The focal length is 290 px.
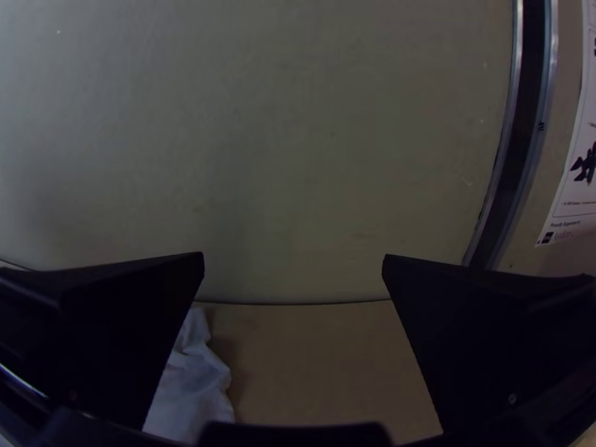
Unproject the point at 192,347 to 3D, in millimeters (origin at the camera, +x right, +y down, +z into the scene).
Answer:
(-162, 199, 396)

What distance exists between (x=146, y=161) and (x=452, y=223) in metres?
0.513

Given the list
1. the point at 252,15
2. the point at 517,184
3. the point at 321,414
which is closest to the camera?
the point at 252,15

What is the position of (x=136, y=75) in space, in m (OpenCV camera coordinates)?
(-0.223, -0.196, 0.304)

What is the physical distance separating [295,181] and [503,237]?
1.438 feet

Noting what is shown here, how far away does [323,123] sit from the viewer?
1.171 feet

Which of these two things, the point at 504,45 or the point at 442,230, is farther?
the point at 442,230

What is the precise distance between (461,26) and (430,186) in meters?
0.255

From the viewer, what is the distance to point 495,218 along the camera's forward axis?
1.468ft

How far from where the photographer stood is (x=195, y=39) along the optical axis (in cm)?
28.8

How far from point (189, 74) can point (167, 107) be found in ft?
0.179

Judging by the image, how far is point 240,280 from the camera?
0.492 metres

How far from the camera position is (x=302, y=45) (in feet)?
0.985

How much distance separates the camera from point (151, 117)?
1.112 ft

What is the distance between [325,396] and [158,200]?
386mm

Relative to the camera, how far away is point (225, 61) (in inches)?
12.08

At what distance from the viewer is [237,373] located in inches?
14.90

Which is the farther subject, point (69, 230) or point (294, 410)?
point (69, 230)

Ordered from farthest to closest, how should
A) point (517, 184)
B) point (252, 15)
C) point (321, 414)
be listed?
point (517, 184) → point (321, 414) → point (252, 15)

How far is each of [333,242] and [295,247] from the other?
6.2 cm

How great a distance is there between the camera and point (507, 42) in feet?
0.931

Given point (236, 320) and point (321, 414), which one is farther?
point (236, 320)

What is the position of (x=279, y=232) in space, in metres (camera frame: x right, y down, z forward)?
(-0.029, 0.014, 0.443)
